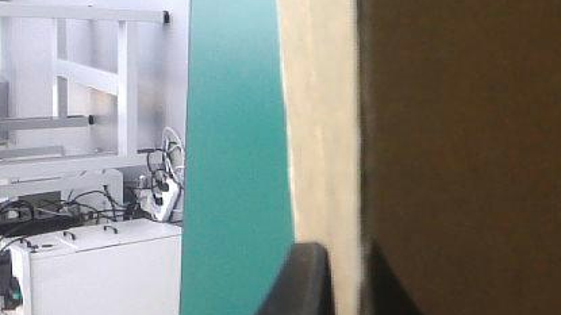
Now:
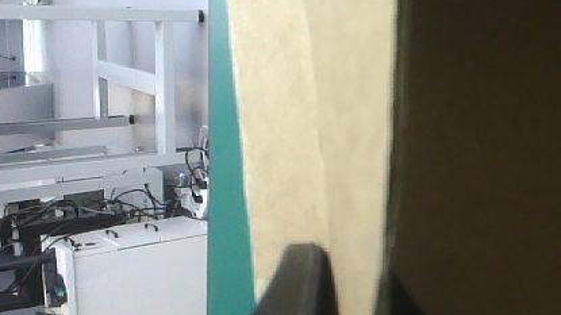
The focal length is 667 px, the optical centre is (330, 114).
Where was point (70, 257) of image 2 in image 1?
[27, 259]
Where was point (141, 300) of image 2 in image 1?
[98, 303]
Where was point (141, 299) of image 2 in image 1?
[98, 302]
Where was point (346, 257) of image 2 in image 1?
moved
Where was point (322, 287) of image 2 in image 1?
on the gripper
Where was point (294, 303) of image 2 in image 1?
on the gripper
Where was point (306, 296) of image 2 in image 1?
on the gripper
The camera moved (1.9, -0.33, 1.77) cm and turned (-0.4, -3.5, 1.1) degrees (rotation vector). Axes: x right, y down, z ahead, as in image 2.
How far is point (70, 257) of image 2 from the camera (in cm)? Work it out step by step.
Match in image 1: (27, 259)
Lens distortion: small
Without the rotation = (27, 259) rotated by (0.4, 3.5, -1.1) degrees = (78, 256)
Shift in x = 78 - 70 = 8 px, too small to triangulate
Estimated depth ≈ 211.1 cm
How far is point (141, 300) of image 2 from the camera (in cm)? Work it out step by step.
Match in image 1: (98, 303)
Lens distortion: small
Without the rotation = (98, 303) rotated by (0.4, 3.5, -1.1) degrees = (147, 298)
Shift in x = 147 - 141 = 6 px, too small to triangulate
Estimated depth ≈ 224.8 cm
